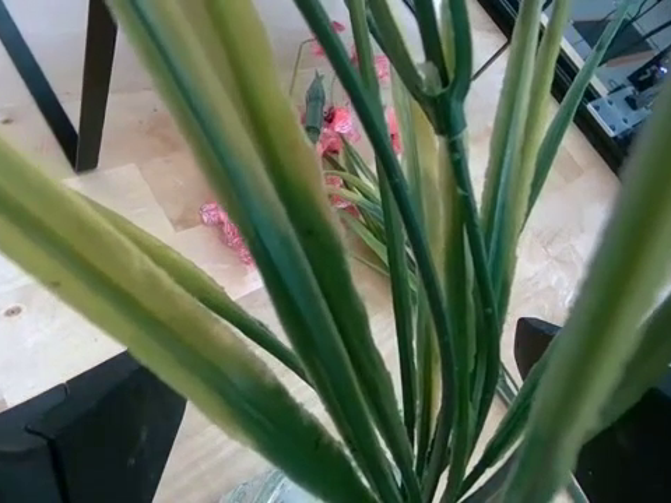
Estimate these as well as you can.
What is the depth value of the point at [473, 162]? Approx. 41.6 centimeters.
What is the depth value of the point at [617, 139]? Approx. 56.8 centimeters.
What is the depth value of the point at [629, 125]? Approx. 59.7 centimeters.
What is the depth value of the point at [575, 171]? Approx. 51.5 centimeters.
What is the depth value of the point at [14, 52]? Approx. 23.5 centimeters.
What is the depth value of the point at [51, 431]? Approx. 5.7 centimeters.
